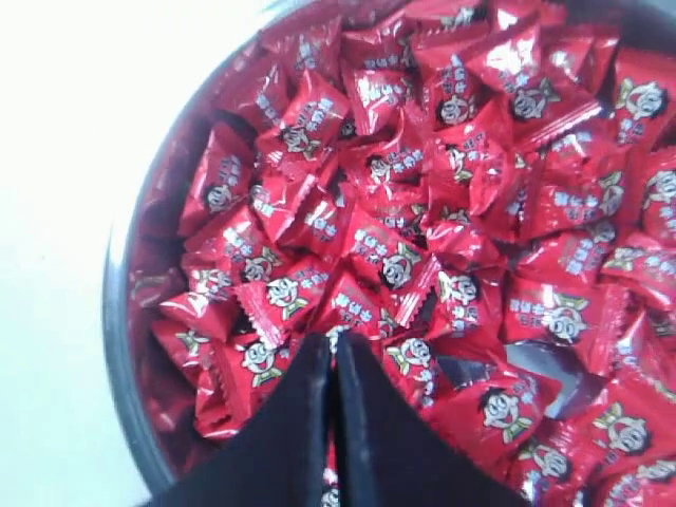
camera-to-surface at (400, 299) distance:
186 mm.
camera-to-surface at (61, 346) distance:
224 mm.
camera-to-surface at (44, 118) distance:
254 mm.
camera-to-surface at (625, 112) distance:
183 mm.
